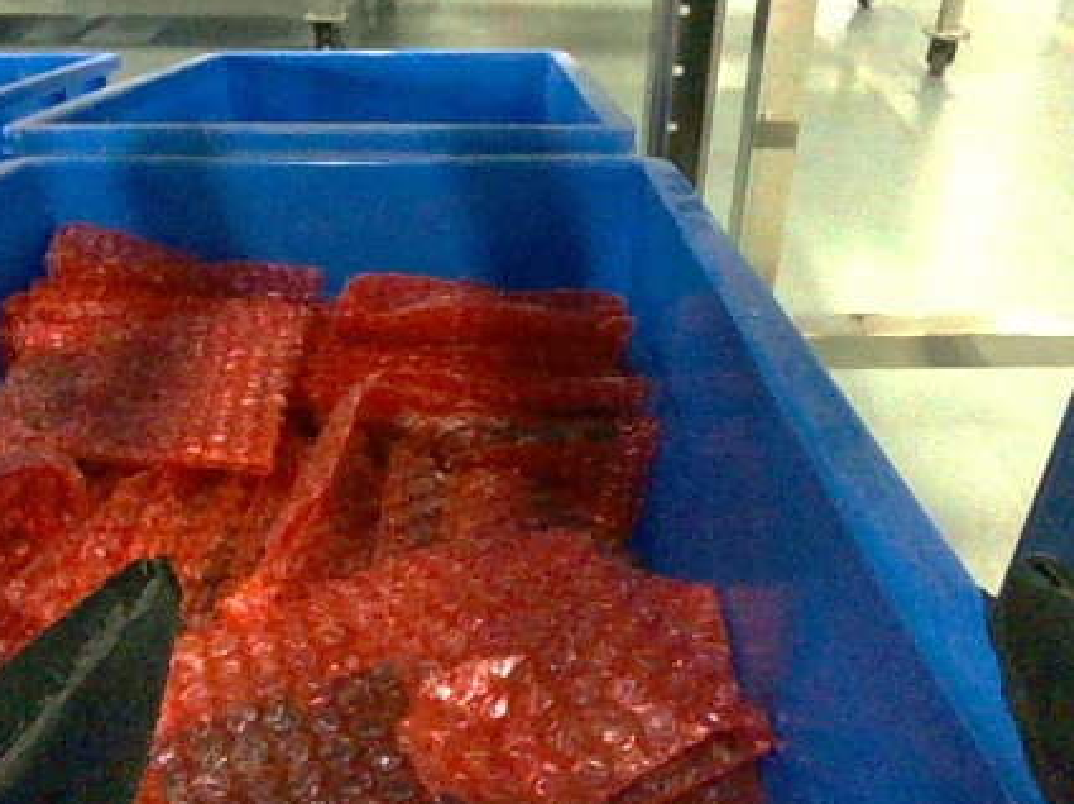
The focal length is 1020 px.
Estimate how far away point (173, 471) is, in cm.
38.4
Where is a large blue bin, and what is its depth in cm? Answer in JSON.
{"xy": [355, 102], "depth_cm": 97.6}
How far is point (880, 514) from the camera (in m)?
0.204
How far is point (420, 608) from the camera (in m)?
0.280
